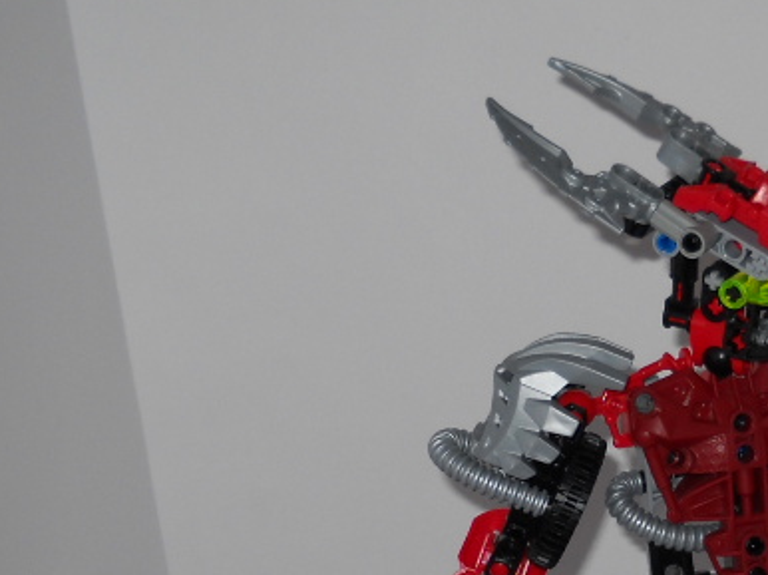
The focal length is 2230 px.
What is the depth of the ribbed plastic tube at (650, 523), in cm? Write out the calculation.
Edges: (609, 484), (703, 547)
True span ~ 2.9 cm
Apparent span = sqrt((703 - 609)**2 + (547 - 484)**2) = 113 px
Distance = focal length * true span / apparent span = 2230 * 2.9 / 113 = 57.2 cm
